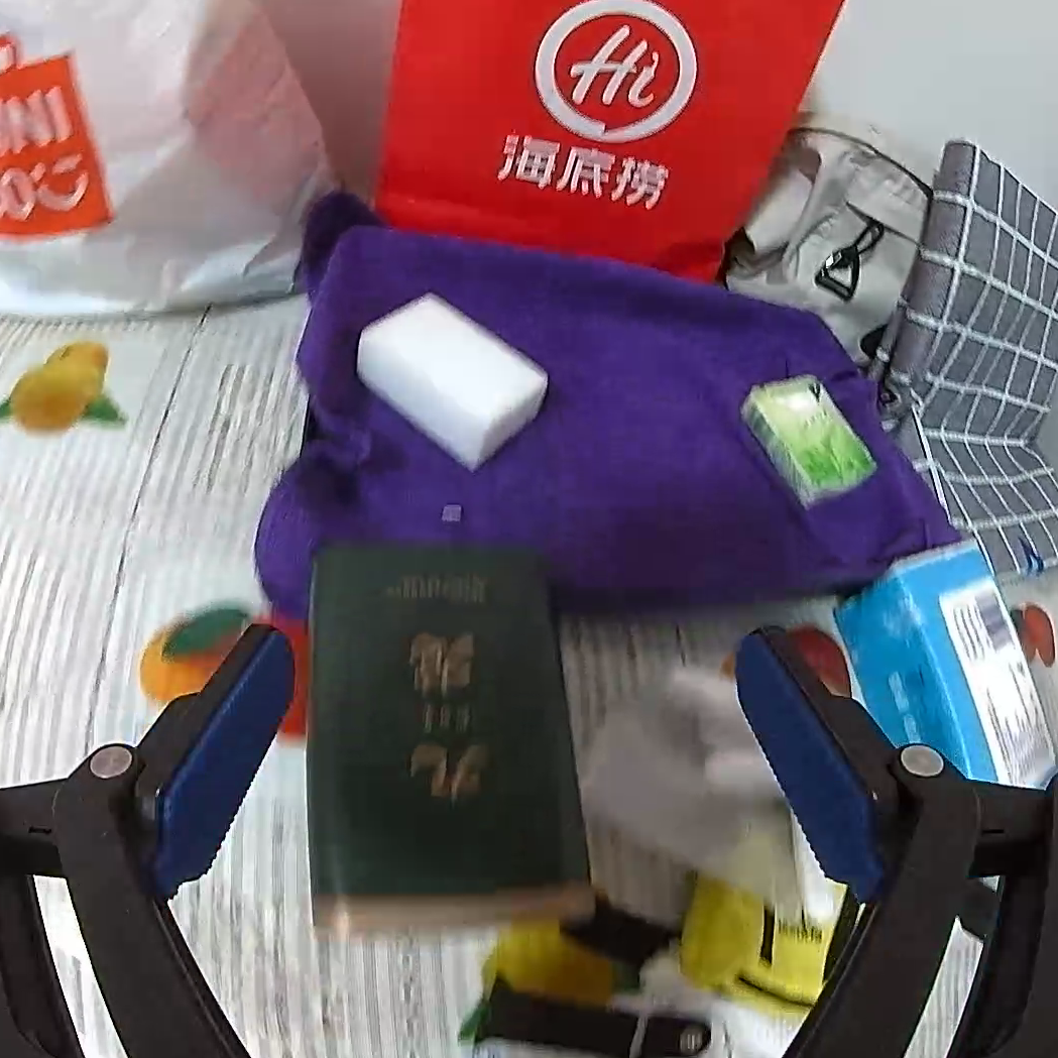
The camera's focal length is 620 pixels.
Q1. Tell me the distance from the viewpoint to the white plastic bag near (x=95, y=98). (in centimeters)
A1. Depth: 16.9 cm.

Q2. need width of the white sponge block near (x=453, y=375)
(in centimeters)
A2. Just about 5.9 cm.

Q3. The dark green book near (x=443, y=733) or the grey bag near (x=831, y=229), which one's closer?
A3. The dark green book is the nearer one.

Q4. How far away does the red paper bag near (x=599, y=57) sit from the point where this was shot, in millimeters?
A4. Somewhere near 266 mm.

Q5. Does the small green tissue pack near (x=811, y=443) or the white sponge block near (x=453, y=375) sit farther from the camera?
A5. The small green tissue pack is the farther one.

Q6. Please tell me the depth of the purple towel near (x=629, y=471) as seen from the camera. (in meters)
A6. Estimated at 0.313 m.

